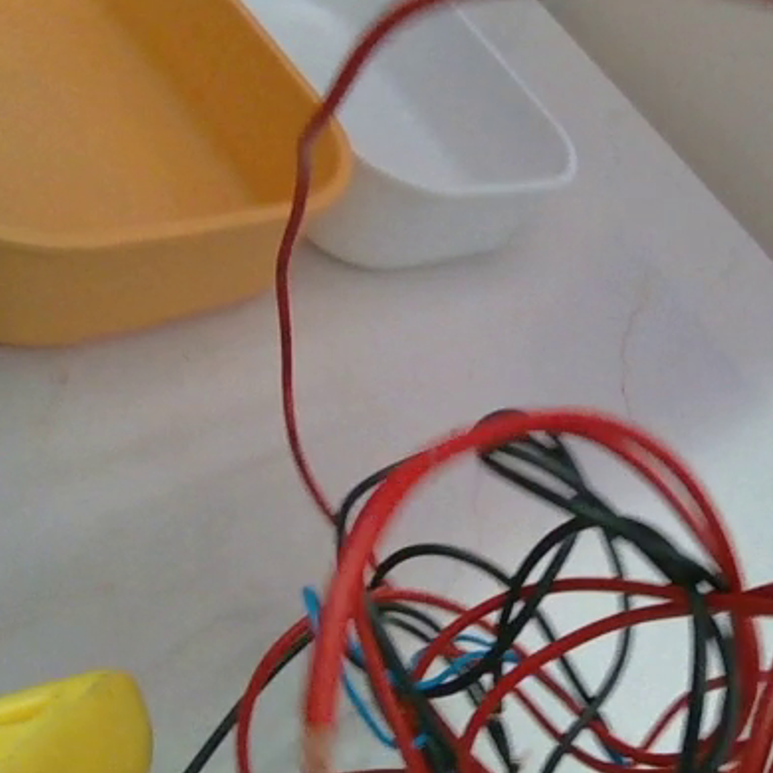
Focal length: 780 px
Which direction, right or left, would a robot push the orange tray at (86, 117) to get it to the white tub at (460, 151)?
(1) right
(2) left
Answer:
(1)
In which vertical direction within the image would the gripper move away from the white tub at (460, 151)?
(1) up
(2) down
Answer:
(2)
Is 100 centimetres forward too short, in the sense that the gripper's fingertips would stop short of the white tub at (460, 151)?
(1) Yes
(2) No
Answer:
(2)
